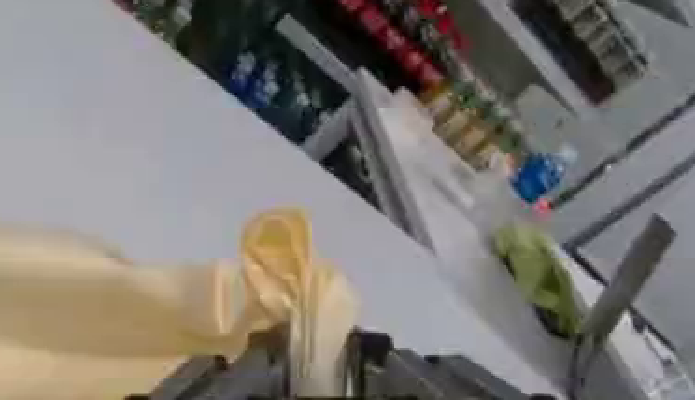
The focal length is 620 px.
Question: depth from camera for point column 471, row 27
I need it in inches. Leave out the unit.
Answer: 71.4

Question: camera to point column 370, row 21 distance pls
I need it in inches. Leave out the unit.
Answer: 54.8

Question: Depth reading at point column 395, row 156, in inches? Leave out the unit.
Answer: 39.1

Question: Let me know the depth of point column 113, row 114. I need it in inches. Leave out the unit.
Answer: 16.3

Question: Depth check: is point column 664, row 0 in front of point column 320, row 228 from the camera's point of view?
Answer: no

